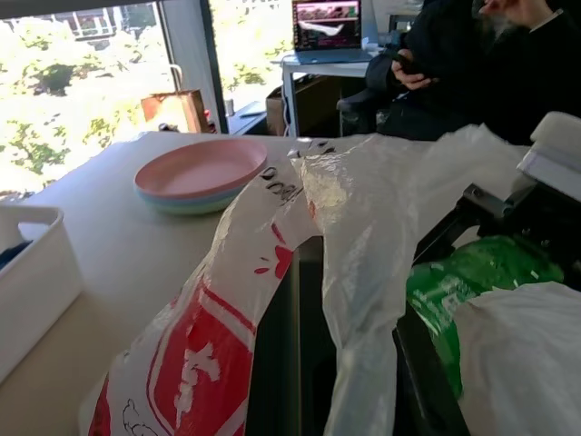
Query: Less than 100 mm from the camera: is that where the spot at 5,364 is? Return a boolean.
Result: False
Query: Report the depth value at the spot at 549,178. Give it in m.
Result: 0.149 m
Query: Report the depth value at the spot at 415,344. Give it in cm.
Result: 5.9 cm
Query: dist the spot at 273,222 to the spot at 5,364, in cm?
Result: 29.3 cm
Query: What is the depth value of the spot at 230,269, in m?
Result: 0.117 m
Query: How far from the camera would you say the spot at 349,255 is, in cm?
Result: 7.0 cm
